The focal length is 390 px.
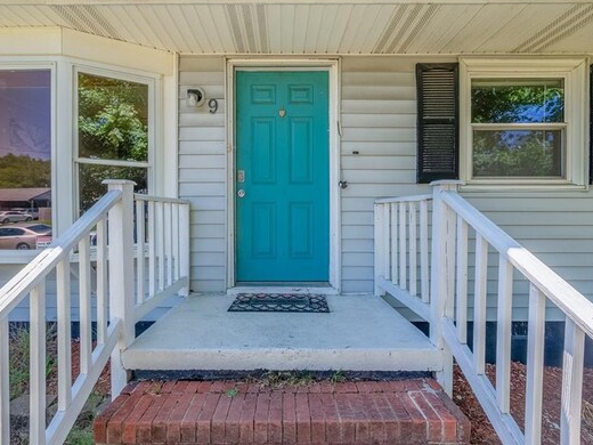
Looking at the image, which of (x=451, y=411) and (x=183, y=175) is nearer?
(x=451, y=411)

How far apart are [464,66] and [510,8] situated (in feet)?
2.68

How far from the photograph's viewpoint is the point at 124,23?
270cm

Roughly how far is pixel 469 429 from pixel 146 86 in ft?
10.6

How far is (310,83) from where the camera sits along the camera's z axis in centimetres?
340

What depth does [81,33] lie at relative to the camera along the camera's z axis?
9.45ft

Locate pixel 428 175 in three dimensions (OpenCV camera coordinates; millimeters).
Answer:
(1099, -398, 3329)

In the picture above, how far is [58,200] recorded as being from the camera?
2.95 m

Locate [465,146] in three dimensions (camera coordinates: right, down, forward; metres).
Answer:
(1.44, -0.65, 3.40)

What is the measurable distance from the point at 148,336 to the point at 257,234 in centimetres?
143

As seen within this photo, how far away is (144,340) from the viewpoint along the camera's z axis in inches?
85.2

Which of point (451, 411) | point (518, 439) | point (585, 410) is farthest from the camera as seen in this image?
point (585, 410)

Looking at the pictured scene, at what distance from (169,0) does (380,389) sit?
2.54 metres

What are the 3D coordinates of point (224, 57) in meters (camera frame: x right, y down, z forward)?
(-0.62, -1.40, 3.29)

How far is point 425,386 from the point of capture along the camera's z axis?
2037 mm

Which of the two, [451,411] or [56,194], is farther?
[56,194]

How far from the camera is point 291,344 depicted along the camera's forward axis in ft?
7.04

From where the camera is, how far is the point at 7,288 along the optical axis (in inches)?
52.6

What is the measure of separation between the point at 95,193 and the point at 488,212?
3.27 m

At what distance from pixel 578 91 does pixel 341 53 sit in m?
2.04

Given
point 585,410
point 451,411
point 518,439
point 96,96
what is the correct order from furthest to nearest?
1. point 96,96
2. point 585,410
3. point 451,411
4. point 518,439

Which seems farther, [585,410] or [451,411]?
[585,410]

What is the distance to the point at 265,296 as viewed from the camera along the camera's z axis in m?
3.22
